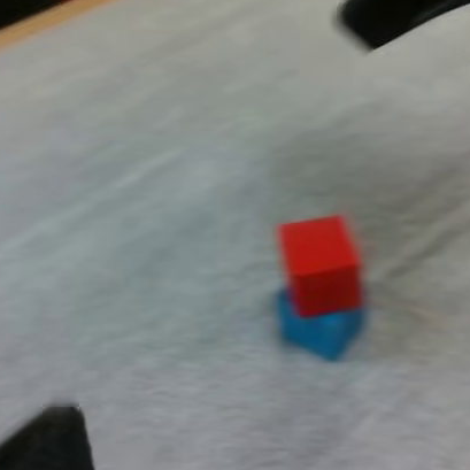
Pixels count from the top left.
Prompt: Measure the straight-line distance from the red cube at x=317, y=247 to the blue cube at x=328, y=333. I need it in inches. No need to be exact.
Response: 2 inches.

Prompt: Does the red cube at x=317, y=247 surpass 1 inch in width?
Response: Yes.

